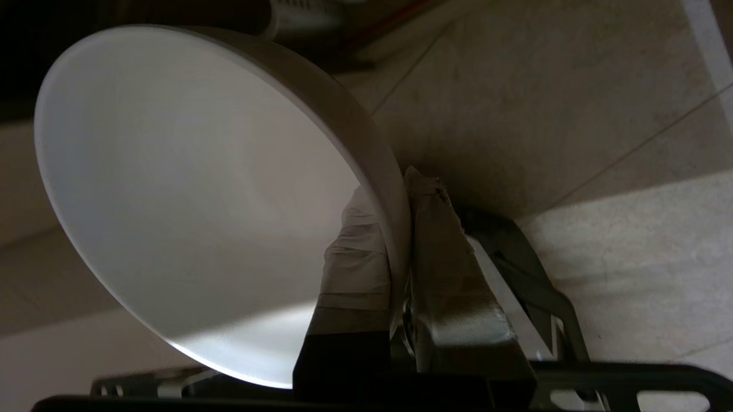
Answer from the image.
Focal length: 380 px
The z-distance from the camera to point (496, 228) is 500 millimetres.
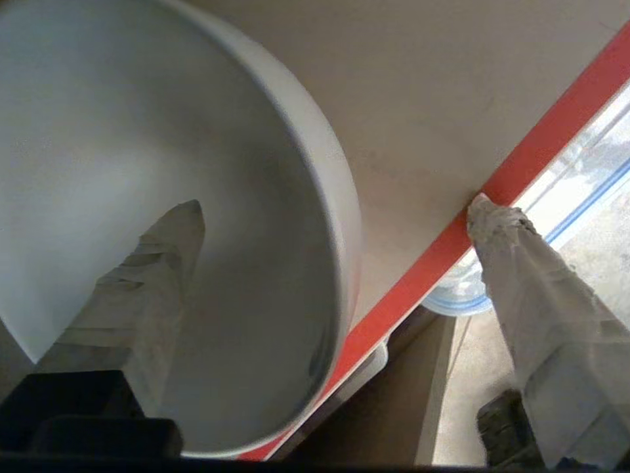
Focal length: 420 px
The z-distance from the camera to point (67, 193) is 123 millimetres.
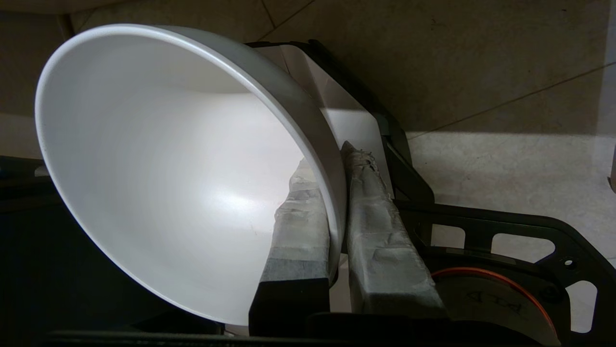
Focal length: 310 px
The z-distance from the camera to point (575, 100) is 499 millimetres.
